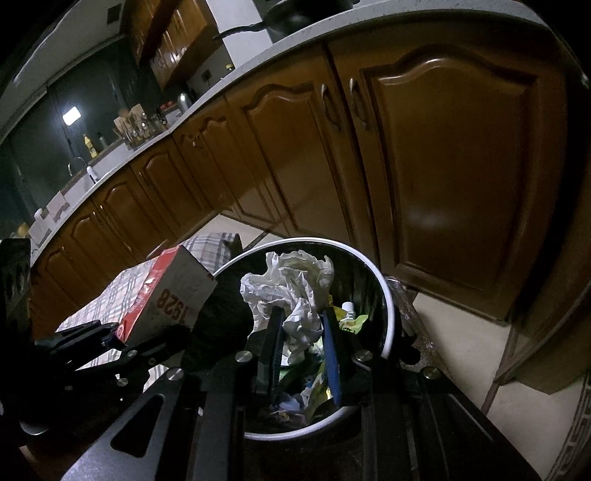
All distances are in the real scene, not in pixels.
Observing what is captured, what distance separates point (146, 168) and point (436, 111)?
4.929ft

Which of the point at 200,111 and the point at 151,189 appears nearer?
the point at 200,111

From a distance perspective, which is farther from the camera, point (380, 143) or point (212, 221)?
point (212, 221)

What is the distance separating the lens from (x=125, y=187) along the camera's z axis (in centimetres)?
107.0

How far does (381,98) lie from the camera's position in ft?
1.196

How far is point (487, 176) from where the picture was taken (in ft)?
1.029

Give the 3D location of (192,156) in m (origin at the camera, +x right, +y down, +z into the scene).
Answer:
(-0.642, -0.575, 1.176)

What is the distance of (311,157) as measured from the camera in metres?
0.608

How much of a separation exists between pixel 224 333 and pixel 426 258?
54.1 centimetres

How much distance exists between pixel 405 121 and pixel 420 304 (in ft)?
1.706

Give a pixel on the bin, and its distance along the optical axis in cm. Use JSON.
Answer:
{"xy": [388, 315], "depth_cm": 15.6}

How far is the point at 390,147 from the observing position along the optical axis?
1.430ft

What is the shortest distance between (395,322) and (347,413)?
80 mm

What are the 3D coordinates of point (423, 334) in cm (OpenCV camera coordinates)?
(25.7, 16.9, 39.6)

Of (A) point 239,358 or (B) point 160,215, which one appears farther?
(B) point 160,215

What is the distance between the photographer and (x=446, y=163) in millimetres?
366

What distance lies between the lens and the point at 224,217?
58.73 inches

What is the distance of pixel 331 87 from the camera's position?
40.5cm

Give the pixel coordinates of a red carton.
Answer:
(166, 296)
